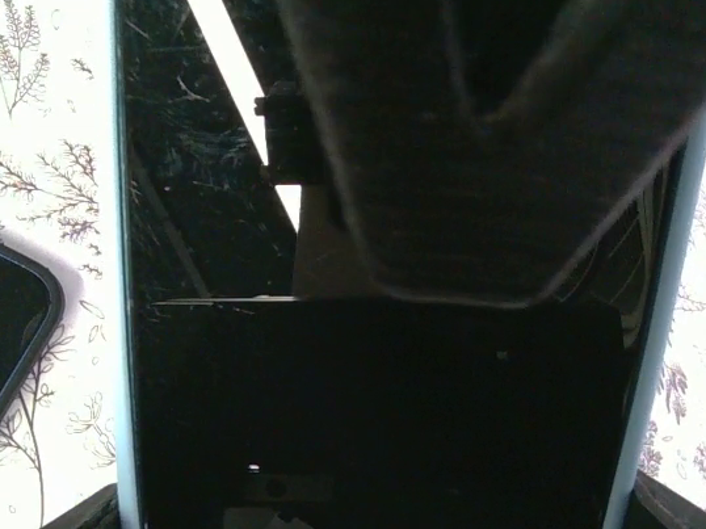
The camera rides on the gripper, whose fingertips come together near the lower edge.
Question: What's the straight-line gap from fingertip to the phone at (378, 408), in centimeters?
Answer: 2.6 centimeters away.

